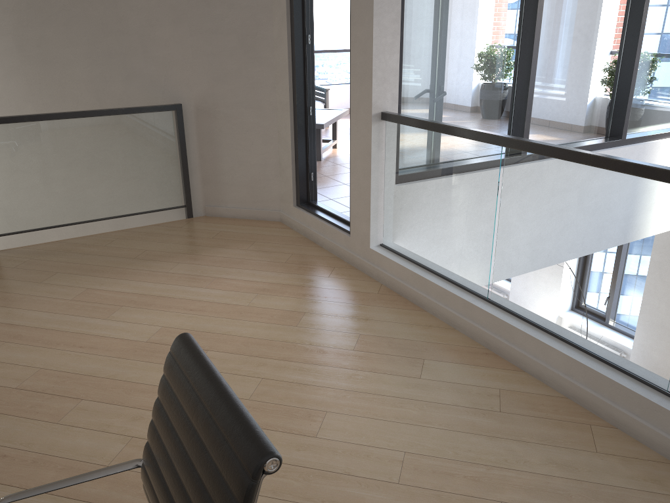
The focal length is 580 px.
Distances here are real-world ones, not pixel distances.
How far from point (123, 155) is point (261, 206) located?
1216 mm

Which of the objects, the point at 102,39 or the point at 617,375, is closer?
the point at 617,375

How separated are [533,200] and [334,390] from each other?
4.29 ft

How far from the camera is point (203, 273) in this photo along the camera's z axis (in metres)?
4.08

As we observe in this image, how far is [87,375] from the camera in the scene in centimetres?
289

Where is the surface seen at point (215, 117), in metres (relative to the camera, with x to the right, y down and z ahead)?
(-1.01, -1.14, 4.95)

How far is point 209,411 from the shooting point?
1.05 metres

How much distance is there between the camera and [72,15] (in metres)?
4.94

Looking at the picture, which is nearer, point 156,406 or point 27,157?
point 156,406

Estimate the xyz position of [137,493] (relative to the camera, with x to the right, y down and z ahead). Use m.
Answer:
(-0.73, 0.90, 2.16)

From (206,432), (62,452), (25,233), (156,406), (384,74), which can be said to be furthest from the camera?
(25,233)

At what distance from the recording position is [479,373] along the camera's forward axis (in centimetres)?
288

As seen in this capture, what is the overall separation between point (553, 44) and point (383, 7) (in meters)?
1.74

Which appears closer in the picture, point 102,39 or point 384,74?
point 384,74

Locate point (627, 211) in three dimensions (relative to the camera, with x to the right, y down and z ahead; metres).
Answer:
(1.19, -0.16, 2.37)

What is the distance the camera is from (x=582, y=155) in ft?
8.10

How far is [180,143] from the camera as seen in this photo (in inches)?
196

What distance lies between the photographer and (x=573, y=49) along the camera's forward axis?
4.61 metres

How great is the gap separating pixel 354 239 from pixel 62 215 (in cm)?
242

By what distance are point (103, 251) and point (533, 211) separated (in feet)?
10.6

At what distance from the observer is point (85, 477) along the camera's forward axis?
1302 millimetres

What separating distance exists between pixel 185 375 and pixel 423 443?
1.50 m

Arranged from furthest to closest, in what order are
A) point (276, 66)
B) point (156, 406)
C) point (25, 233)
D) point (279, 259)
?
point (25, 233) → point (276, 66) → point (279, 259) → point (156, 406)
